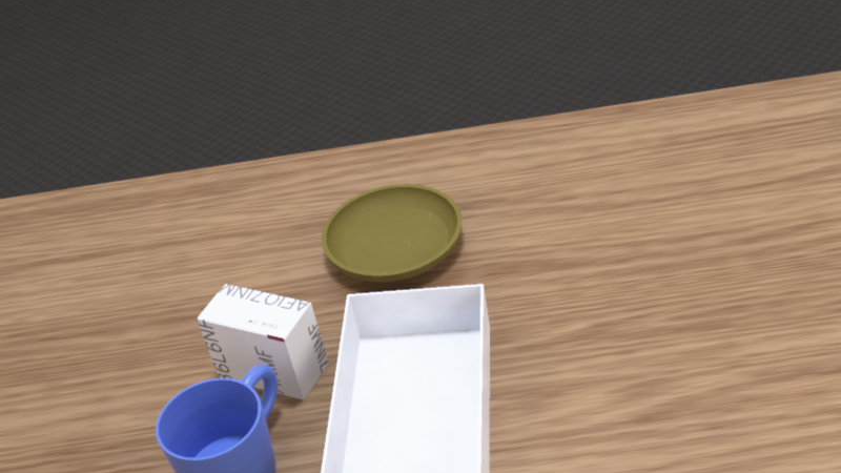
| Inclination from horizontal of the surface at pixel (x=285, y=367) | 90° |
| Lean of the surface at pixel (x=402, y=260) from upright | 90° |
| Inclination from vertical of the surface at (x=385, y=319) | 0° |
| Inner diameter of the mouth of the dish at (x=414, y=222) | 11 centimetres |
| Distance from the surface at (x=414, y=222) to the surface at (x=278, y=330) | 21 centimetres |
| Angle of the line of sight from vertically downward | 51° |
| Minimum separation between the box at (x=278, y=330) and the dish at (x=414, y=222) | 8 centimetres |
